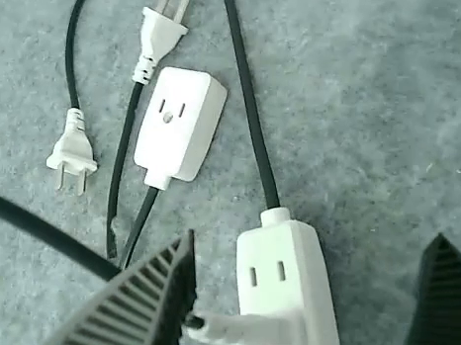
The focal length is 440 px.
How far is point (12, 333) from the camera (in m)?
0.24
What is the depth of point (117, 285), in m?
0.10
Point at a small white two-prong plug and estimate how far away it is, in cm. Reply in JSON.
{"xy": [161, 32], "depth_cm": 23.7}
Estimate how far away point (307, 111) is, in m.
0.20
